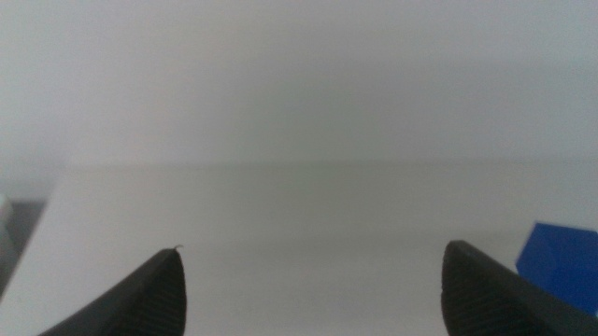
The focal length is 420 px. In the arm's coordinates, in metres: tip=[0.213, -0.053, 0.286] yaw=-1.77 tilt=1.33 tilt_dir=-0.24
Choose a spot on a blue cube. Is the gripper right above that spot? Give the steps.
Blue cube: pixel (561, 266)
Where the gripper would land: below the image
Error right in the image ≈ 0.215 m
Error up in the image ≈ 0.139 m
Image right, in the arm's axes = (cos(yaw), sin(yaw)) = (cos(-1.77), sin(-1.77)) = (-0.198, -0.980)
Image up, in the arm's axes = (-sin(yaw), cos(yaw)) = (0.980, -0.198)
Move = error right × image right + error up × image up = 0.215 × (-0.198, -0.980) + 0.139 × (0.980, -0.198) = (0.094, -0.238) m
New position = tip + move = (0.213, -0.053) + (0.094, -0.238) = (0.307, -0.291) m
Length of the move = √(0.094² + (-0.238)²) = 0.256 m
Lined up (within 0.02 m)? 0.256 ≥ 0.02, so no
